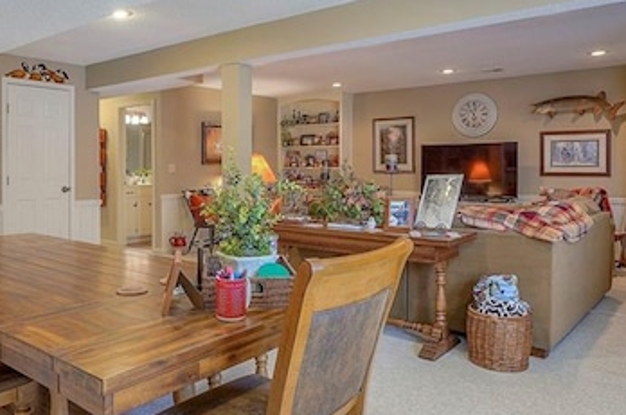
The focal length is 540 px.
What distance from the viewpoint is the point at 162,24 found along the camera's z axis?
4.19 m

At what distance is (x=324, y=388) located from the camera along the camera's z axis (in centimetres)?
135

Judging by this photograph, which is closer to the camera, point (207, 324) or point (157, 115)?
point (207, 324)

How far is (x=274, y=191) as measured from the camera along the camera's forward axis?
2.07 meters

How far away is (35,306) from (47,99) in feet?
14.8

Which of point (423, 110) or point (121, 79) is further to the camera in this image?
point (423, 110)

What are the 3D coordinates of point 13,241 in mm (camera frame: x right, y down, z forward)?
(-1704, 196, 2849)

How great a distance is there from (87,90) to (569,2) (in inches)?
188

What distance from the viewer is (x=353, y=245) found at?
12.1 ft

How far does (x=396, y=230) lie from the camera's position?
373cm

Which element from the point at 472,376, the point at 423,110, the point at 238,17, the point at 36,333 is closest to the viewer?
the point at 36,333

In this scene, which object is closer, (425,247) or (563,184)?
(425,247)

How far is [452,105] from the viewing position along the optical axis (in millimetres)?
8025

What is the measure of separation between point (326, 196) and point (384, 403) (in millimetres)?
1645

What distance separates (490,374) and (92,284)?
90.8 inches

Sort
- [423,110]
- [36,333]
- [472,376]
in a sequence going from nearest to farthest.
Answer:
[36,333] < [472,376] < [423,110]

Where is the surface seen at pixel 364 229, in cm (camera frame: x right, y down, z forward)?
(33, 14, 381)

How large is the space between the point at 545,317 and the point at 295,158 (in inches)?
249

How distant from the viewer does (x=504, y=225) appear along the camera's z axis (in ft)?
12.0

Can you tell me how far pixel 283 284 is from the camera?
1.70 metres

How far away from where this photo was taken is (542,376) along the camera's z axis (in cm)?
325

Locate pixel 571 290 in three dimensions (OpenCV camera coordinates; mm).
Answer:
(1665, 534, 3901)

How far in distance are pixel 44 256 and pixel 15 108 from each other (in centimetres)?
342
